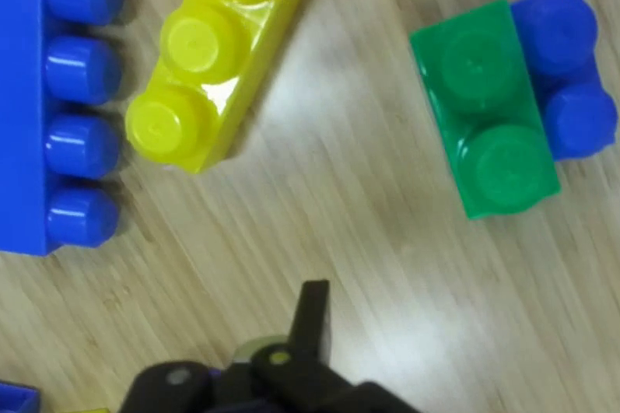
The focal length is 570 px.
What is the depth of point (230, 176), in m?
0.264
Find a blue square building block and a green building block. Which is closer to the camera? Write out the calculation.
Blue square building block: at (554, 15), depth ≈ 18.5 cm
Green building block: at (467, 48), depth ≈ 15.5 cm
Depths: 15.5 < 18.5
Closer to the camera: green building block
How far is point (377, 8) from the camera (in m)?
0.241
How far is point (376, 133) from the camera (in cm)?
25.7
